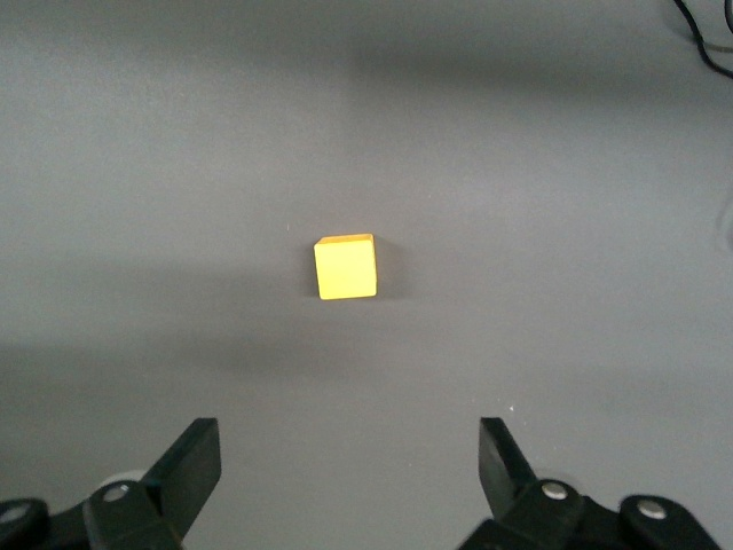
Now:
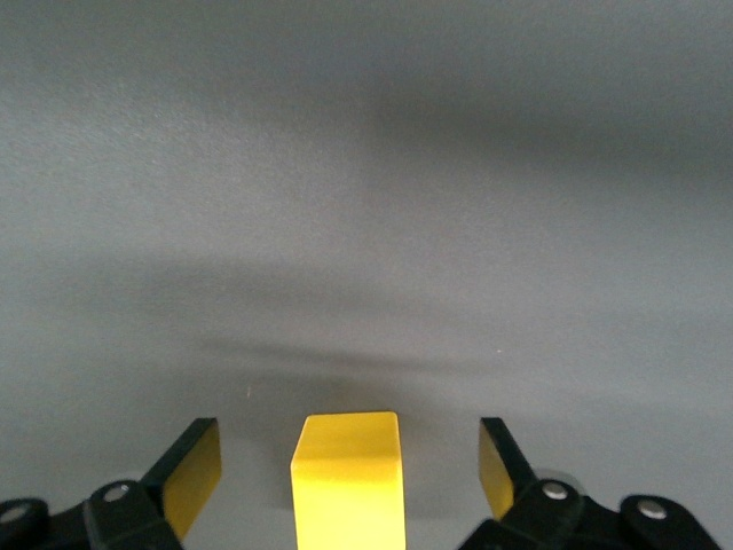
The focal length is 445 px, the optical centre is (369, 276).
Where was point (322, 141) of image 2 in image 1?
[321, 77]
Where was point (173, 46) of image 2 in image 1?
[235, 25]
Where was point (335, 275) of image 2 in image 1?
[332, 155]
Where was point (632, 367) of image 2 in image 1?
[506, 203]
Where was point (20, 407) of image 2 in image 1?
[158, 240]
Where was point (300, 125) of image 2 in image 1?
[308, 68]
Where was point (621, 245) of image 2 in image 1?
[495, 131]
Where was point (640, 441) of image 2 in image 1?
[513, 249]
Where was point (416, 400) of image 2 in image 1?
[381, 227]
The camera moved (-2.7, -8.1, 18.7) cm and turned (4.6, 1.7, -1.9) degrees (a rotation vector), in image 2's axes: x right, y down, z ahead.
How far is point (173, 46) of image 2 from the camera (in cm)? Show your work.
Match in image 1: (235, 25)
Lens distortion: small
Without the rotation = (235, 25) rotated by (-4.6, -1.7, 1.9) degrees = (234, 64)
Shift in x = 234 - 173 = 61 px
Pixels from centre = 234 - 369 = -135 px
Depth = (focal length · move right - pixels from centre · move ahead) / shift = (445 · (-2.7) - (-135) · 18.7) / 61 = (-1201.5 - (-2524.5)) / 61 = 1323 / 61 = 21.7 cm
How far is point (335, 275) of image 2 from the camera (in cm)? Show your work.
Match in image 1: (332, 155)
Lens distortion: small
Without the rotation = (332, 155) rotated by (-4.6, -1.7, 1.9) degrees = (323, 191)
Shift in y = 191 - 275 = -84 px
Pixels from centre = 191 - 276 = -85 px
Depth = (focal length · move down - pixels from centre · move ahead) / shift = (445 · (-8.1) - (-85) · 18.7) / (-84) = (-3604.5 - (-1589.5)) / (-84) = -2015 / (-84) = 24.0 cm
